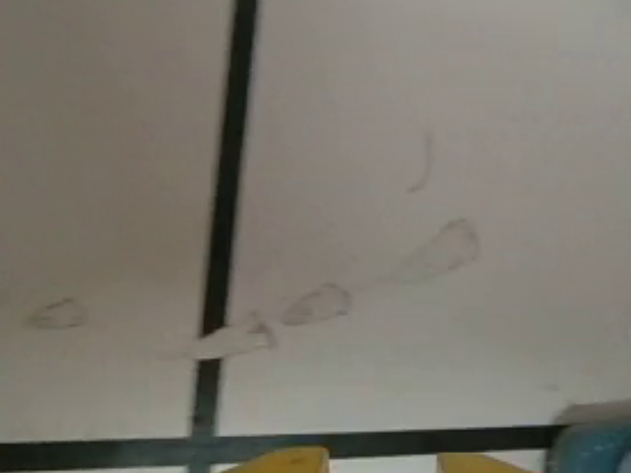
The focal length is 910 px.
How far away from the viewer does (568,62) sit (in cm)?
14.5

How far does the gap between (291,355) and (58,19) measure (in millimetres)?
57

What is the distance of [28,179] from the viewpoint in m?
0.117

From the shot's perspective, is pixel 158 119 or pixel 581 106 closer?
pixel 158 119

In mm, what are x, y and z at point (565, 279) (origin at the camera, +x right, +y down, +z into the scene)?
(42, 7, 149)

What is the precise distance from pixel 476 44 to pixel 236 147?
42mm

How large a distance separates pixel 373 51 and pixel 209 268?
40 millimetres

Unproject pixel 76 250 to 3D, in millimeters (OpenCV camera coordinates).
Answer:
(-31, 2, 121)

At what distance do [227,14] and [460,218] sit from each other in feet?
0.156

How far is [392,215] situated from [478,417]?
36 millimetres

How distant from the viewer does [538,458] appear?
151 mm

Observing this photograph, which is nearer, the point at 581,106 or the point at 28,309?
the point at 28,309

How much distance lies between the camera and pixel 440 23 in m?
0.136

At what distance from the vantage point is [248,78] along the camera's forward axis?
12.6 centimetres

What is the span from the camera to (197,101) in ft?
0.406

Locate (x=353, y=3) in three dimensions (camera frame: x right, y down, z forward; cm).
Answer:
(0.6, -3.4, 13.0)

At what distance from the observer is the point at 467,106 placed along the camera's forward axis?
0.456ft

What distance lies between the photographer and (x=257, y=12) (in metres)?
0.125

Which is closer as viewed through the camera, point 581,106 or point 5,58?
point 5,58

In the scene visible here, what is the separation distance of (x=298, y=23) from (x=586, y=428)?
0.082 m

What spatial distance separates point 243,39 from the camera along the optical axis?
0.125m
